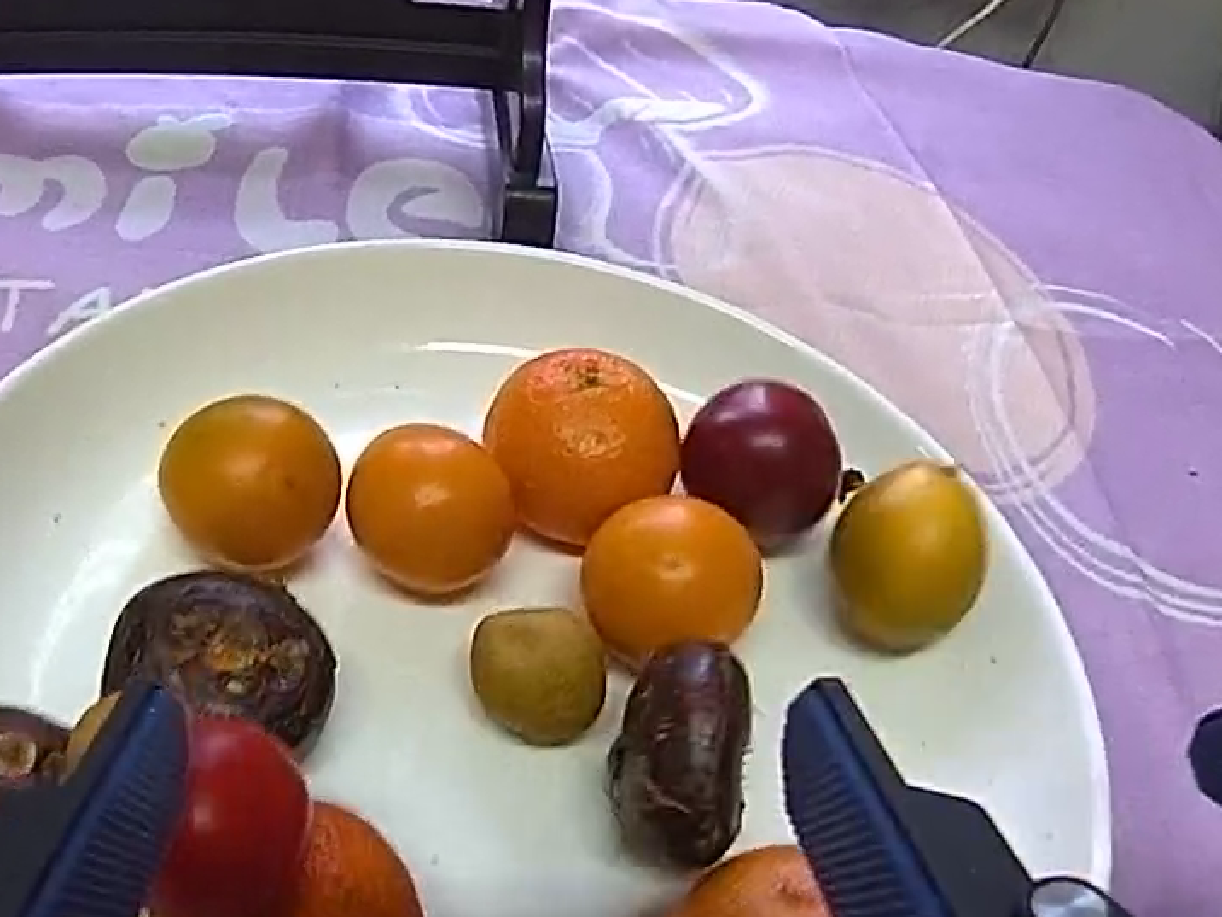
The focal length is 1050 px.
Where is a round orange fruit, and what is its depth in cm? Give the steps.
Pixel: (577, 431)
Endpoints: (508, 481), (658, 388)
Apparent size = sqrt((658 - 508)^2 + (481 - 388)^2) = 176 px
Real size ≈ 4.0 cm
Depth = focal length * real size / apparent size = 1050 * 4.0 / 176 = 23.9 cm
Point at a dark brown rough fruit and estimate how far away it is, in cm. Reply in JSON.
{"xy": [681, 740], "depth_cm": 16.9}
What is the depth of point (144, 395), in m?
0.243
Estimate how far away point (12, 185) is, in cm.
31.7
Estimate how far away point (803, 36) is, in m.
0.453
